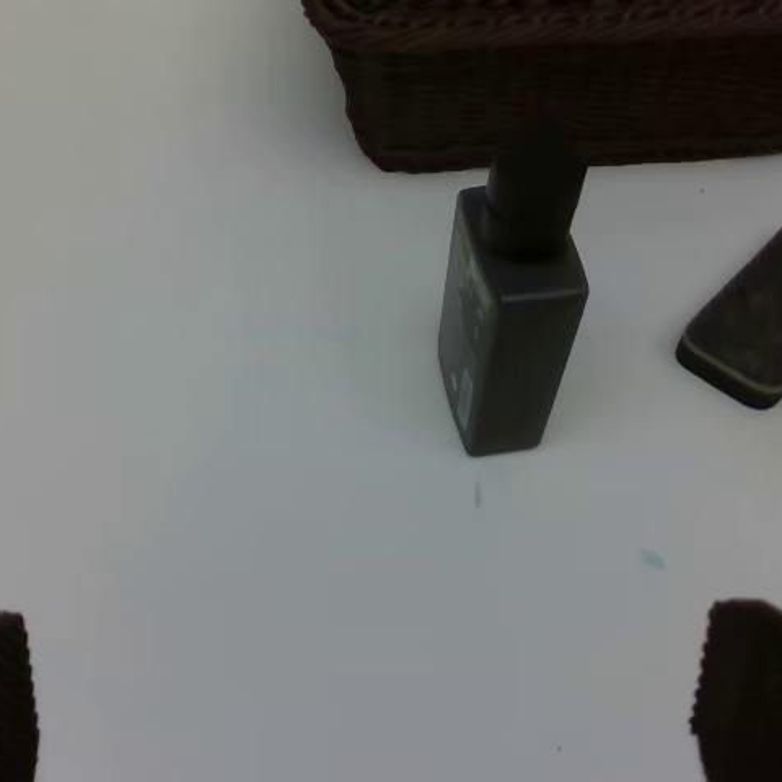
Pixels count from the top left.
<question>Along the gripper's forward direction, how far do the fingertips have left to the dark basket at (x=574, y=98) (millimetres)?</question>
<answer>388 mm</answer>
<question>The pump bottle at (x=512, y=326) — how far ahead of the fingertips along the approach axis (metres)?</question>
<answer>0.224 m</answer>
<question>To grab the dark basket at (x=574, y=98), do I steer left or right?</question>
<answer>right</answer>
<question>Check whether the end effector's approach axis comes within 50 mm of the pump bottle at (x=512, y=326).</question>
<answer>no</answer>
